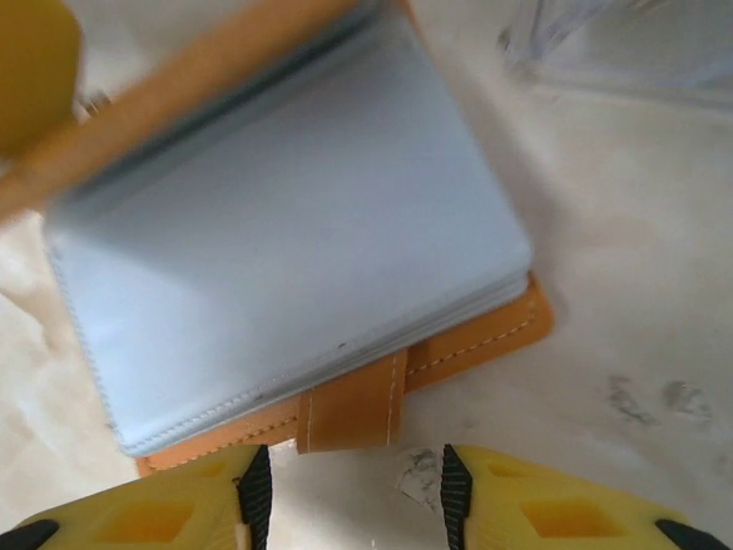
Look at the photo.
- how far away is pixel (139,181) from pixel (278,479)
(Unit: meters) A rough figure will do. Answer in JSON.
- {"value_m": 0.08}
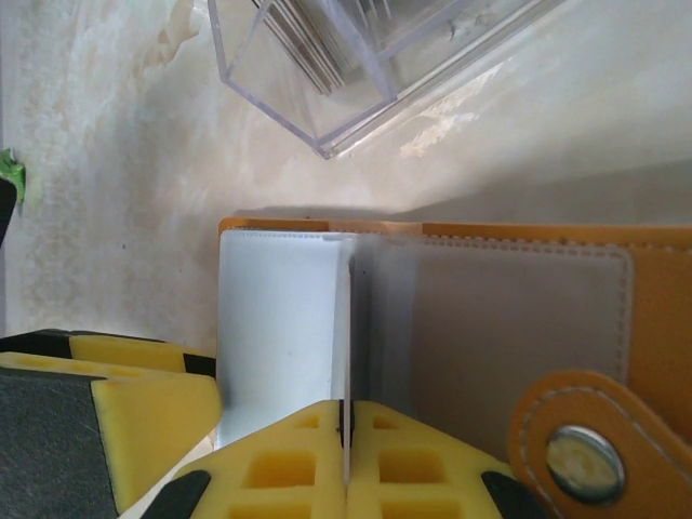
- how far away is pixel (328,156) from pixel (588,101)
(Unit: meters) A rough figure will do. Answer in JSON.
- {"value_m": 0.07}
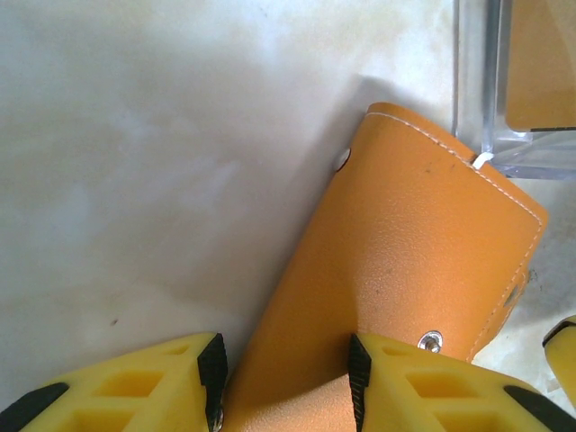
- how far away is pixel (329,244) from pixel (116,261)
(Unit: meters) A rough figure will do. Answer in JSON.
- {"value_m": 0.05}
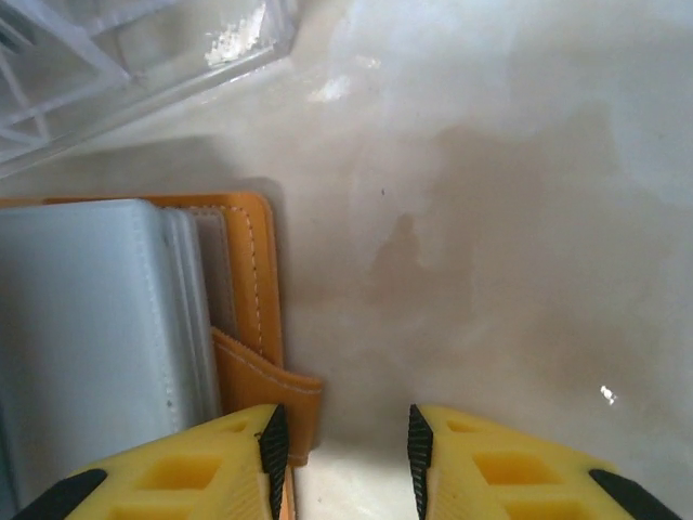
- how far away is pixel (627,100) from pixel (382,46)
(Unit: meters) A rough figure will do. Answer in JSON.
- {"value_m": 0.04}
